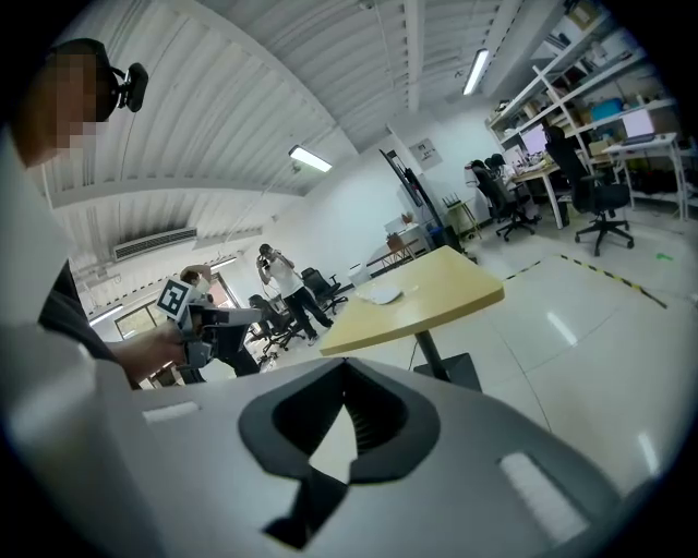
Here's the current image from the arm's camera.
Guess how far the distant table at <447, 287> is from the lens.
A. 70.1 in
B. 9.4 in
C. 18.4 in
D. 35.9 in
C
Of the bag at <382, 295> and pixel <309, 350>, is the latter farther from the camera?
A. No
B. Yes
B
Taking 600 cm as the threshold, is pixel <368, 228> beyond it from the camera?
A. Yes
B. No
B
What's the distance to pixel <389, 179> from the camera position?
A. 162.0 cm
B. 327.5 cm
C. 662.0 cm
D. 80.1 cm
B
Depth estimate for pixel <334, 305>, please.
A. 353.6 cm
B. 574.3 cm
A
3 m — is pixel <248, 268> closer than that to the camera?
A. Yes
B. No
B
